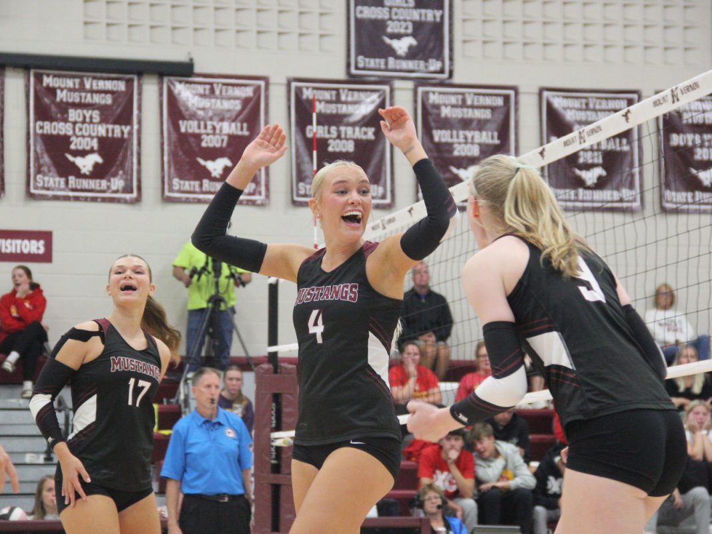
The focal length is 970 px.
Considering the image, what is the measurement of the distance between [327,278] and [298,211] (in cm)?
985

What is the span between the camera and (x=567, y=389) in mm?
3030

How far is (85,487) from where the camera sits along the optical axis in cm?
493

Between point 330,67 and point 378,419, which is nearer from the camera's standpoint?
point 378,419

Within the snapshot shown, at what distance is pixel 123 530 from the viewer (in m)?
5.04

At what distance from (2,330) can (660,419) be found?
10.7m

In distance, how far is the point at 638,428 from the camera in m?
2.93

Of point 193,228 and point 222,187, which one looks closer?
point 222,187

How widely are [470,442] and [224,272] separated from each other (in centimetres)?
456

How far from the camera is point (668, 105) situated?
574 cm

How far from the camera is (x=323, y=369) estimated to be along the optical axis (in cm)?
381

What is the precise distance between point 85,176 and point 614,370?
11.3m

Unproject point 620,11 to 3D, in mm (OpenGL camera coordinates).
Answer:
(3991, 3866, -14764)

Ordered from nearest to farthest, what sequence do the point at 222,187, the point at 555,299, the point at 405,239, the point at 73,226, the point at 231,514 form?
the point at 555,299 < the point at 405,239 < the point at 222,187 < the point at 231,514 < the point at 73,226

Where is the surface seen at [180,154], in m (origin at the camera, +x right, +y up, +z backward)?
(-2.42, 1.55, -13.43)

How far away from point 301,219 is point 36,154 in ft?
12.1

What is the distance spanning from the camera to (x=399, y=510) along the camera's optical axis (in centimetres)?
947

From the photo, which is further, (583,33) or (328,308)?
(583,33)

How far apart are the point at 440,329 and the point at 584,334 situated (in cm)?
993

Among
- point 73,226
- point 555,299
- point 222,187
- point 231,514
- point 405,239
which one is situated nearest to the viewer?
point 555,299

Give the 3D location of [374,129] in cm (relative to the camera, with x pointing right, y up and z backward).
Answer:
(26, 197, -1392)

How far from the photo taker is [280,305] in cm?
1330

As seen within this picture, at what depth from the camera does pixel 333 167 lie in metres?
4.07
